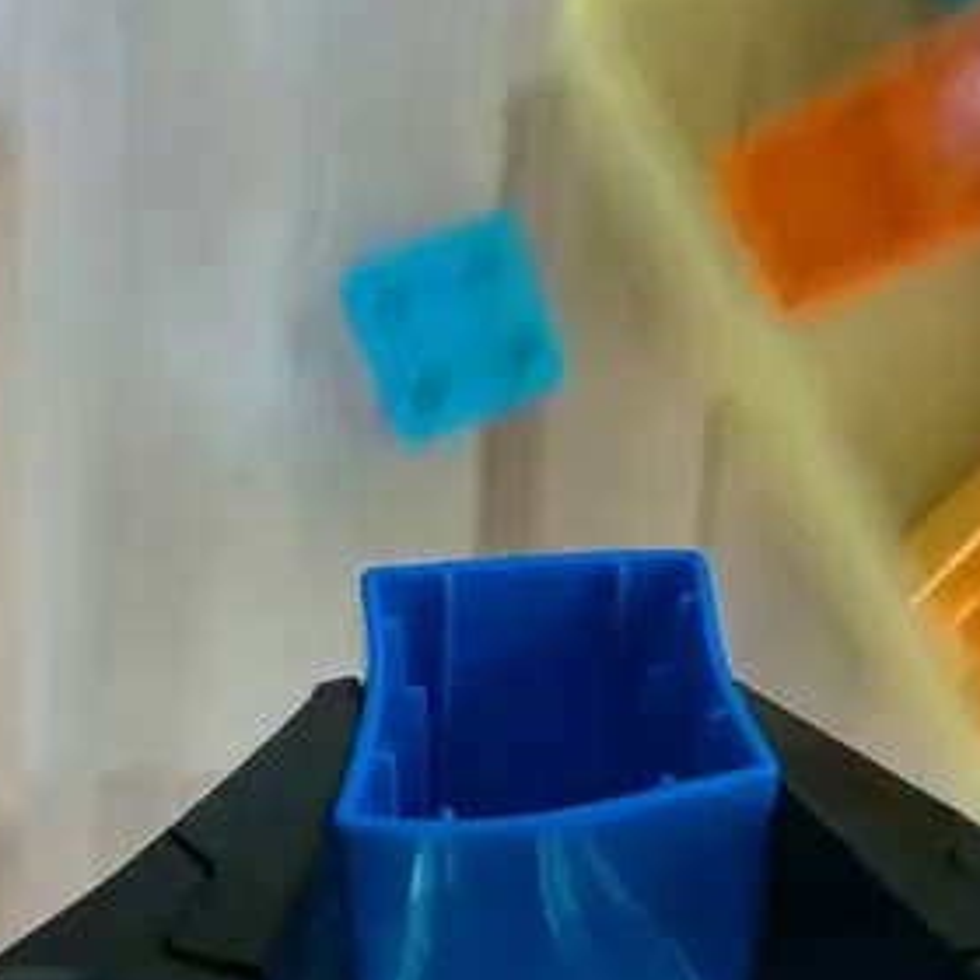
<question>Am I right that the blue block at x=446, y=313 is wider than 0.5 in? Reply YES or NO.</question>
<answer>YES</answer>
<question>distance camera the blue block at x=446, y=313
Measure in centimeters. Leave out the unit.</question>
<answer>19.5</answer>
